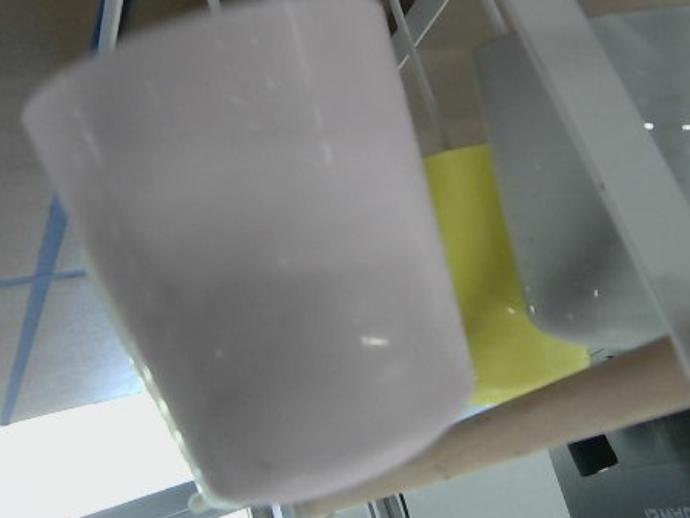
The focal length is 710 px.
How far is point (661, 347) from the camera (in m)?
0.132
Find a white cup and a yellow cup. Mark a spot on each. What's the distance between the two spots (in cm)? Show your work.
White cup: at (230, 156), depth ≈ 14.1 cm
Yellow cup: at (518, 359), depth ≈ 23.4 cm
Difference across the image ≈ 10.3 cm
Depth difference = 23.4 − 14.1 = 9.3 cm
Distance = √(difference across the image² + depth difference²) = √(10.3² + 9.3²) = 13.9 cm
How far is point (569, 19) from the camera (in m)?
0.154
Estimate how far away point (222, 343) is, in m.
0.146
